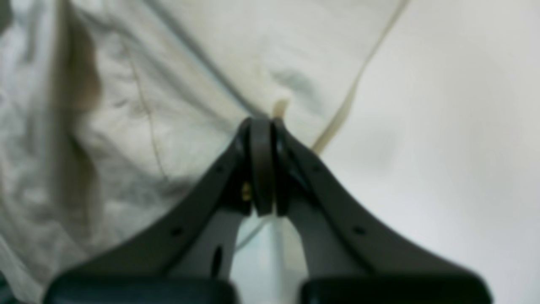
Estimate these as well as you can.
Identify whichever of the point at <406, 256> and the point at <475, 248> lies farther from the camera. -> The point at <475, 248>
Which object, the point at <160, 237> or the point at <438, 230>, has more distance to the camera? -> The point at <438, 230>
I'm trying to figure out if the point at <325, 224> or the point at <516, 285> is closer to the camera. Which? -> The point at <325, 224>
